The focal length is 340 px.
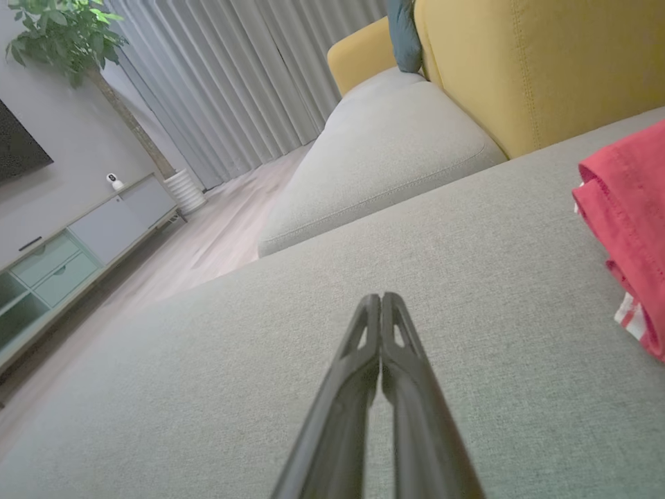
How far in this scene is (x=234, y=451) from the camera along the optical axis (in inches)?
9.90

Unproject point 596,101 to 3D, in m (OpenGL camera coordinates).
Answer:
(0.390, 0.222, -0.470)

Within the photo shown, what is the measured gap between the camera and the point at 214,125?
13.028 feet

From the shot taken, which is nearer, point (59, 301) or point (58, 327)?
point (59, 301)

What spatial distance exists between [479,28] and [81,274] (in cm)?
254.6

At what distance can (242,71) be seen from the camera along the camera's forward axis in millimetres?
3652

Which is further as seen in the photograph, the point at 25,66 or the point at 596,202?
the point at 25,66

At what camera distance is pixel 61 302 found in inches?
84.07

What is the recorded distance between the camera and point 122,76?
12.399 feet

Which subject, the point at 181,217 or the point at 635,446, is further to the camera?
the point at 181,217

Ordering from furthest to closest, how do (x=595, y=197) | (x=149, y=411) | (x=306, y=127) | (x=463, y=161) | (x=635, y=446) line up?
(x=306, y=127)
(x=463, y=161)
(x=149, y=411)
(x=595, y=197)
(x=635, y=446)

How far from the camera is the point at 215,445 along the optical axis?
265 millimetres

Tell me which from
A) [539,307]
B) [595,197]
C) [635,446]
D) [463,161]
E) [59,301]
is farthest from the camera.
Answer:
[59,301]

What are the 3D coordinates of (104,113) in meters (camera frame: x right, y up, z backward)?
(-2.012, 1.201, -3.343)

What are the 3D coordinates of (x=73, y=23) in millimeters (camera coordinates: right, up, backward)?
(-1935, 1687, -2829)

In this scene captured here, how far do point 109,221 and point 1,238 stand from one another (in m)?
0.581

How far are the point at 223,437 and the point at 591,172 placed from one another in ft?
1.024

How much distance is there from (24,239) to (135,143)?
4.874 feet

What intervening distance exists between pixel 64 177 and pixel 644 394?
3.466 meters

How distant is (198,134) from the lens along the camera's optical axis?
4.048 m

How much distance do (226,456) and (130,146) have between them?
3.830 m

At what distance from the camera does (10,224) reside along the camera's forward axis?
2.348m

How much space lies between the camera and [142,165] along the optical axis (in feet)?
11.502
